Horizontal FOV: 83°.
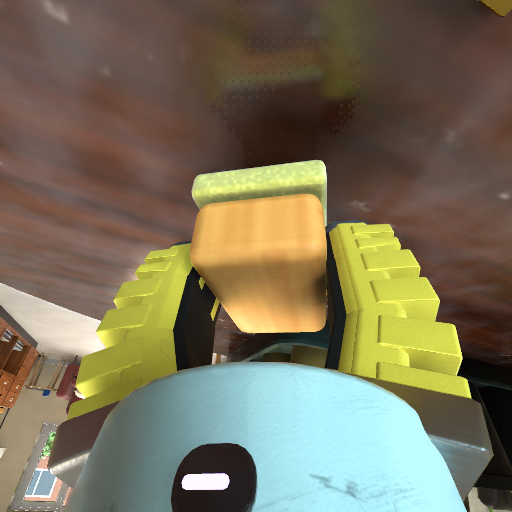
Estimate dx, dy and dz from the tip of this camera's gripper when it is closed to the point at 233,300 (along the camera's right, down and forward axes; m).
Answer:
(-0.014, 0.009, -0.002)

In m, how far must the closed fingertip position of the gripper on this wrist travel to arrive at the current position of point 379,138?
0.078

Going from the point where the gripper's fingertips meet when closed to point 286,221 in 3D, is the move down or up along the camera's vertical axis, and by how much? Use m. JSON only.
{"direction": "up", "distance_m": 0.020}

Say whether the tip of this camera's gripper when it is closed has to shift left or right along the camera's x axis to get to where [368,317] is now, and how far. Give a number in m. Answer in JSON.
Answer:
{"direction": "right", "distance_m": 0.023}

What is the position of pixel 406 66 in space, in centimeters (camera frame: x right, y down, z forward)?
(5.3, -6.7, 10.2)

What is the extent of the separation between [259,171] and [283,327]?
0.074 m

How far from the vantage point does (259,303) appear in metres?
0.117

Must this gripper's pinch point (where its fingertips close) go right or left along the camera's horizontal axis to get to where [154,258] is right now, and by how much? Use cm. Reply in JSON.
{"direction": "left", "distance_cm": 4.4}

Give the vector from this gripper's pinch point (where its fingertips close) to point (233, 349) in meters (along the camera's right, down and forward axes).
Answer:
(-0.038, 0.131, 0.315)

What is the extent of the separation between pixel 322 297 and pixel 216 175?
6.2 cm

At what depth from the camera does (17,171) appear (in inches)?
6.45

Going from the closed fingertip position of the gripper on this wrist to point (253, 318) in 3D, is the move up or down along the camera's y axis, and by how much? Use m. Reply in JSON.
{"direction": "down", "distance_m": 0.020}

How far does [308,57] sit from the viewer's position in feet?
0.336

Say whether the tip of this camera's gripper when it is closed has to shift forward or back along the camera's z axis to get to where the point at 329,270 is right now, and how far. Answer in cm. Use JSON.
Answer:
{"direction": "back", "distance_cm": 2.6}

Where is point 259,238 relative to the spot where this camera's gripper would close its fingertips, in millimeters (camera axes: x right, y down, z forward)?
(-4, -14, -27)

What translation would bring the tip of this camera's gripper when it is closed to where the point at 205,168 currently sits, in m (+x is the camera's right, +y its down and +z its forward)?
(-0.031, -0.054, 0.032)

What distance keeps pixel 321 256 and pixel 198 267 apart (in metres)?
0.040

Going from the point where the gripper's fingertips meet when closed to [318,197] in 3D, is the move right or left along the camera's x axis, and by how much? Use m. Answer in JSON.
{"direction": "right", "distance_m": 0.018}

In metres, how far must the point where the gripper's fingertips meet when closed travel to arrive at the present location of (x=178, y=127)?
0.079

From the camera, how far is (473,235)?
0.574 ft
